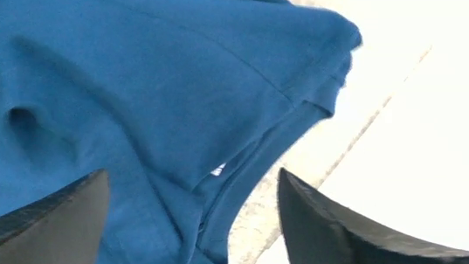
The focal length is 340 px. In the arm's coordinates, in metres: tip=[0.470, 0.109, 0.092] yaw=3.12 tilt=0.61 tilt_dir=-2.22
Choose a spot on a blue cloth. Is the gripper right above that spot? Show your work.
Blue cloth: at (131, 52)
Spot straight below the gripper: (152, 124)
Offset right in the picture ≈ -0.010 m
Offset up in the picture ≈ 0.045 m
Picture right, in the arm's axes = (cos(yaw), sin(yaw)) = (cos(3.12), sin(3.12)) = (-1.000, 0.022)
Picture up, in the arm's axes = (-sin(yaw), cos(yaw)) = (-0.022, -1.000)
Move = offset right · picture right + offset up · picture up = -0.010 · (-1.000, 0.022) + 0.045 · (-0.022, -1.000) = (0.009, -0.045) m
Goal = tip + move = (0.470, 0.109) + (0.009, -0.045) = (0.479, 0.064) m
Distance to move = √(0.009² + (-0.045)²) = 0.046 m
Lined up (within 0.02 m)? 0.046 ≥ 0.02, so no
